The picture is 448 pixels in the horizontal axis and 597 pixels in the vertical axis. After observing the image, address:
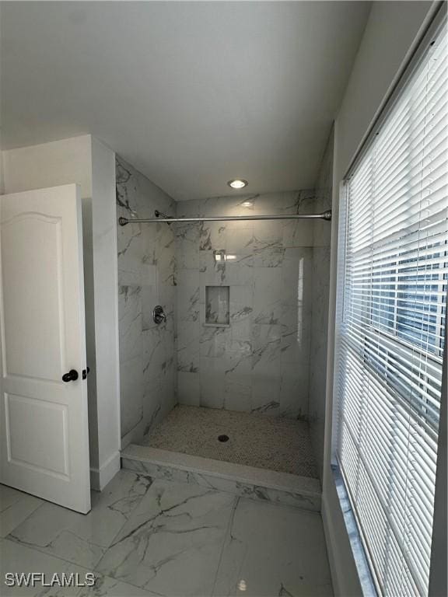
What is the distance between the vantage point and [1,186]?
5.93 ft

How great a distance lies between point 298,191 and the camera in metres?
2.52

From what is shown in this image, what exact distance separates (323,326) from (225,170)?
1503mm

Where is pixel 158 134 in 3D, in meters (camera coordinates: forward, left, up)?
(1.58, 0.43, 1.07)

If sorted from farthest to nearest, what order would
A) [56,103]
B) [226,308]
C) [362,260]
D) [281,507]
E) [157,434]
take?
[226,308], [157,434], [281,507], [56,103], [362,260]

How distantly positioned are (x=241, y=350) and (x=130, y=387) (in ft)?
3.98

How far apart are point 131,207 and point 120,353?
120 centimetres

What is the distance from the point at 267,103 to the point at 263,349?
6.96 feet

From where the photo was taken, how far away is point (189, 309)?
9.34ft

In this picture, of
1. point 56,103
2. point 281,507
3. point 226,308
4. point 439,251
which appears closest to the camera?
point 439,251

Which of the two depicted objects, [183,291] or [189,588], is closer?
[189,588]

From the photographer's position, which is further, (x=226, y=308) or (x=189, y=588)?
(x=226, y=308)

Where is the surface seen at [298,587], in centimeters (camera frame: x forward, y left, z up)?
(117, -36, -139)

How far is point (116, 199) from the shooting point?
1848mm

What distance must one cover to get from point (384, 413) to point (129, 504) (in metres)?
1.74

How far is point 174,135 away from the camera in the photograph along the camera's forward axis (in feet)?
5.20

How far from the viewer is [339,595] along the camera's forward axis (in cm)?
105

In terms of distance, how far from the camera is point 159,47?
99 cm

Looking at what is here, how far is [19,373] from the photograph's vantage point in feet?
5.45

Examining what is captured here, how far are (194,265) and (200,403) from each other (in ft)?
5.36

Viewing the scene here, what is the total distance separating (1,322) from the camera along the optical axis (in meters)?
1.70

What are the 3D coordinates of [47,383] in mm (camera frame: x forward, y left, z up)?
(1580, 1148, -555)

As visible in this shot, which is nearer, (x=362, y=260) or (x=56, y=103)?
(x=362, y=260)
